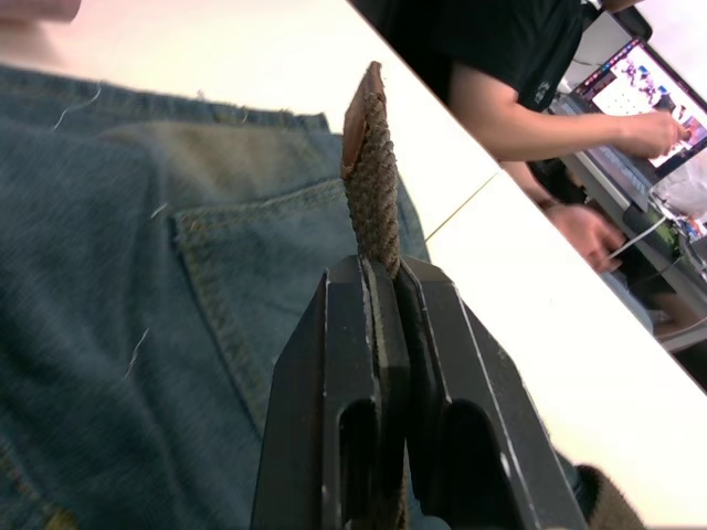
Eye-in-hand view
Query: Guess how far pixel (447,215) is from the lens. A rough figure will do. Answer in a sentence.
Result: Pixel (447,215) lies at roughly 41 cm from the camera.
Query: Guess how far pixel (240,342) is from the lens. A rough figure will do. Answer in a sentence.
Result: Pixel (240,342) lies at roughly 19 cm from the camera.
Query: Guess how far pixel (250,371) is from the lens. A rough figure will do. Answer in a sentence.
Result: Pixel (250,371) lies at roughly 18 cm from the camera.
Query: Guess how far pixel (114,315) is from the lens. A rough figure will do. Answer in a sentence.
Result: Pixel (114,315) lies at roughly 15 cm from the camera.
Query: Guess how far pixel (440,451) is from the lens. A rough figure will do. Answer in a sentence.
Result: Pixel (440,451) lies at roughly 6 cm from the camera.
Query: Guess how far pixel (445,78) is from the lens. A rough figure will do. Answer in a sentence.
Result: Pixel (445,78) lies at roughly 74 cm from the camera.
